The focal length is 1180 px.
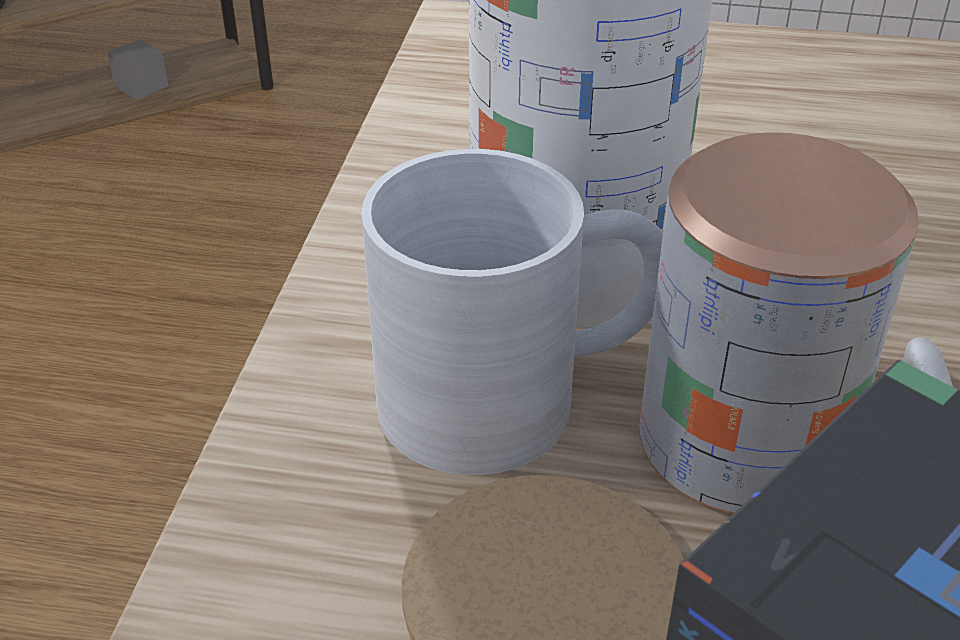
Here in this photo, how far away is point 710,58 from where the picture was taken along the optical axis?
2.132ft

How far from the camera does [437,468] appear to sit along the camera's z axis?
41.6 cm

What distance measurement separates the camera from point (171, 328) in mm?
1447

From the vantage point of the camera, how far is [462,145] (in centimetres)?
58.1

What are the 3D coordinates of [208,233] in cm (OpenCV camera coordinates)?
(-36.7, -11.7, 159.7)

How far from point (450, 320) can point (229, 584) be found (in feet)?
0.364

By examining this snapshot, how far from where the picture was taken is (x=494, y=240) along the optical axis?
0.434 metres

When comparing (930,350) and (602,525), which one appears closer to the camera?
(602,525)

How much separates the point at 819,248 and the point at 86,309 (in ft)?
4.211

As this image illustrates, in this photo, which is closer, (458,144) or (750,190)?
(750,190)

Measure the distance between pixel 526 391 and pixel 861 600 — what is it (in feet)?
0.743

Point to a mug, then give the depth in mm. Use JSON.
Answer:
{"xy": [489, 329], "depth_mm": 372}

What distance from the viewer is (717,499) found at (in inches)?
15.53

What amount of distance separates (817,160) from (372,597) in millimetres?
196

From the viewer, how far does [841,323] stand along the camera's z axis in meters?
0.342

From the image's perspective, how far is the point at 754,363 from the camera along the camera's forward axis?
0.353 m

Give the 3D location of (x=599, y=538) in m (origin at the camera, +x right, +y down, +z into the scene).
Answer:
(0.039, 0.072, 0.388)

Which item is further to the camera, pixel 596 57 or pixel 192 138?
pixel 192 138
